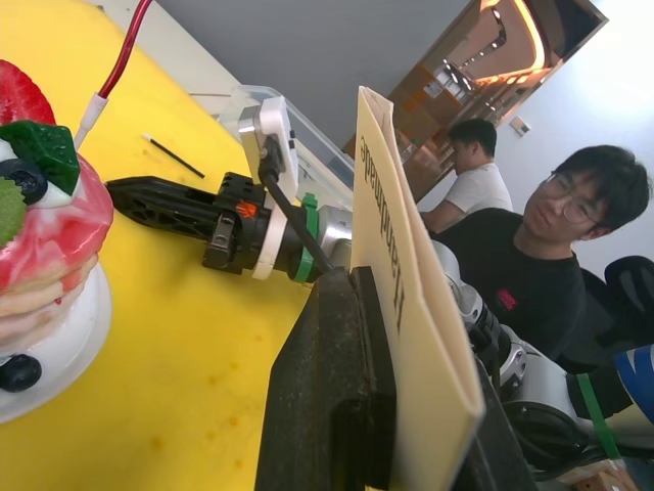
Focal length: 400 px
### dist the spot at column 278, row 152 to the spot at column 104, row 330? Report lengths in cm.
Looks like 13.5 cm.

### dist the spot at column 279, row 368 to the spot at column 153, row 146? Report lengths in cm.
Looks like 32.4 cm.

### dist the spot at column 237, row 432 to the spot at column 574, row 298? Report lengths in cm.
Looks like 91.2 cm.

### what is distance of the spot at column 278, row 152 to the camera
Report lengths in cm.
About 24.5 cm from the camera.

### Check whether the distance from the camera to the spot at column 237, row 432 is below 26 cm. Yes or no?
Yes.

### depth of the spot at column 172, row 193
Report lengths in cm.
26.1 cm.

